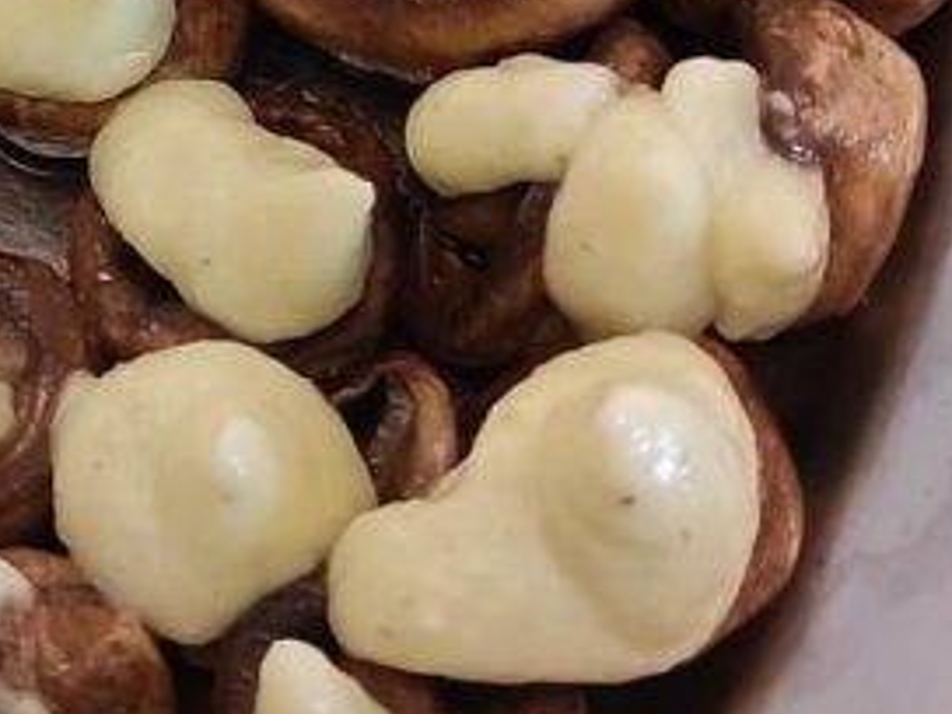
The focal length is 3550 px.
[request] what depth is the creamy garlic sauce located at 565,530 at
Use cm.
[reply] 32.8 cm
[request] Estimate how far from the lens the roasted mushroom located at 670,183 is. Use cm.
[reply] 34.6 cm
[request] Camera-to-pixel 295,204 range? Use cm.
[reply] 36.0 cm
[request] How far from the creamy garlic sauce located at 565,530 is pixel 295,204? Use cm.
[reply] 4.7 cm
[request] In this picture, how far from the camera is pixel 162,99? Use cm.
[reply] 38.1 cm
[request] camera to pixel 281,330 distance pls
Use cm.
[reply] 36.3 cm
